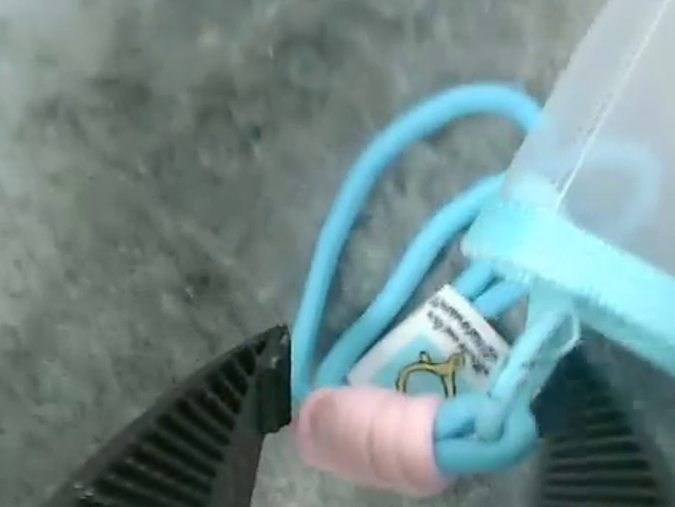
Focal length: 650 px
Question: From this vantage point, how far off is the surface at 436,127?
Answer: The distance from the camera to the surface at 436,127 is 14.2 cm.

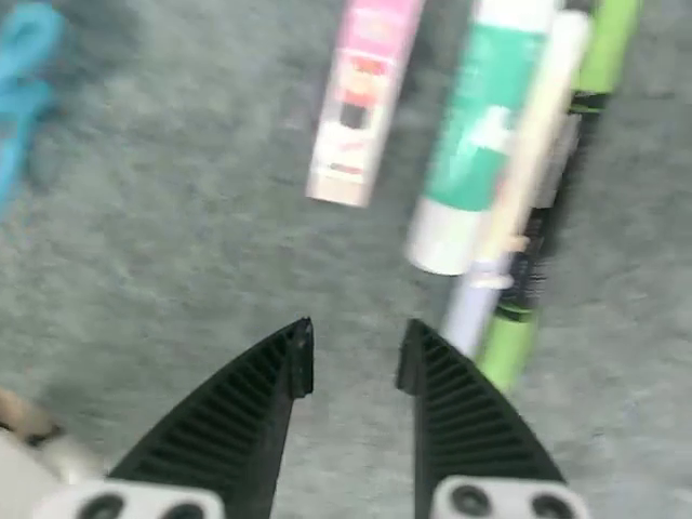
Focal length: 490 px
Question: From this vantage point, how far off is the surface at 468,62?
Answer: The distance from the camera to the surface at 468,62 is 13.2 cm.

